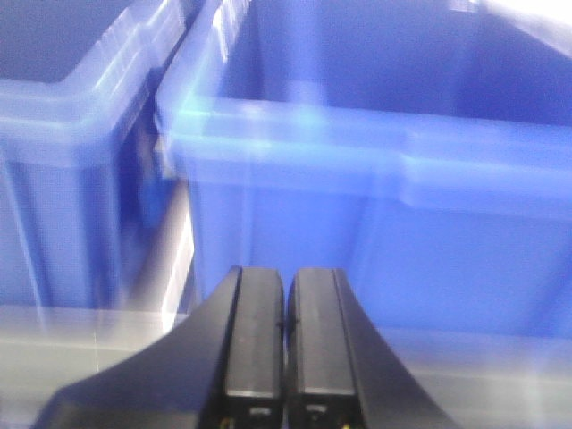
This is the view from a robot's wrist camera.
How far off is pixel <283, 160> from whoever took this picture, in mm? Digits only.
218
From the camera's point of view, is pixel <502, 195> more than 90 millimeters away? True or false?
true
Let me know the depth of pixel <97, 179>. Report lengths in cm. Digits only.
24.5
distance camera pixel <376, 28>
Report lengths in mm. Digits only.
600
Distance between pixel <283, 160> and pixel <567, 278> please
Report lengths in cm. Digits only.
18.7
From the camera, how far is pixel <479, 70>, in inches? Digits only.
22.5
